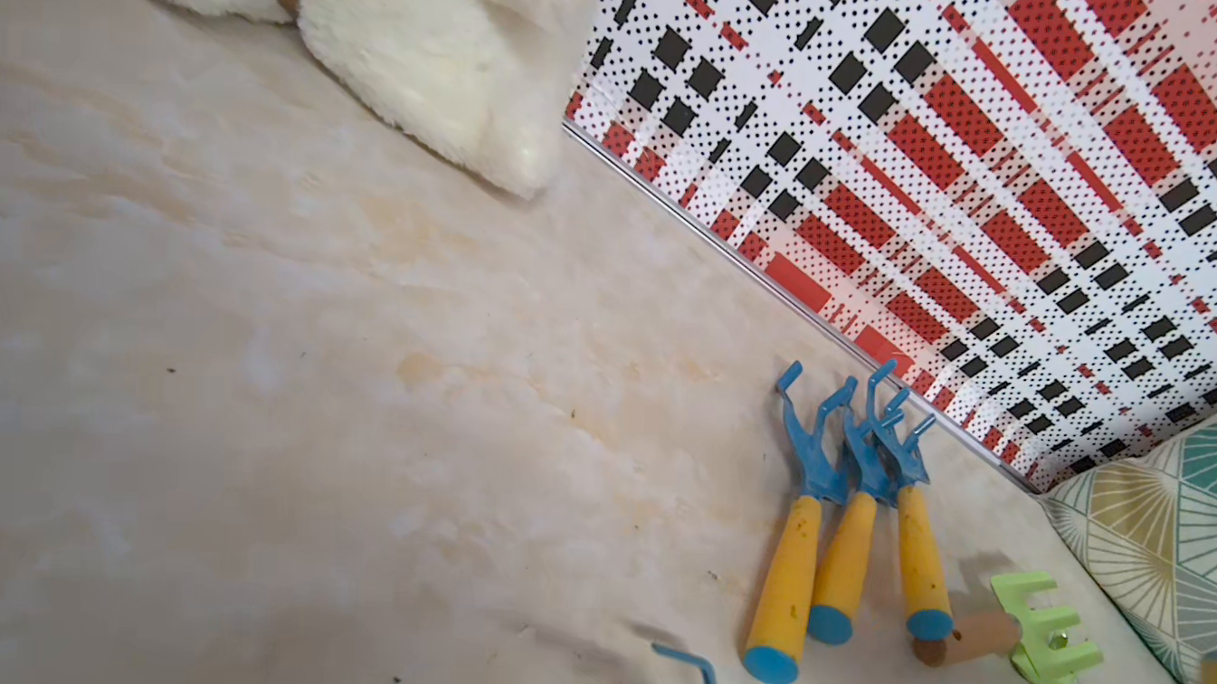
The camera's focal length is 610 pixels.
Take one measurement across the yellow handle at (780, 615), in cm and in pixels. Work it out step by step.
Real size ≈ 10.0 cm
Endpoints: (766, 682), (807, 497)
Size in pixels = √((807 - 766)² + (682 - 497)²) = 189 px
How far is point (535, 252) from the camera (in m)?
0.34
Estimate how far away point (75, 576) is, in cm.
15.8
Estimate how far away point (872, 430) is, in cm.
44.5
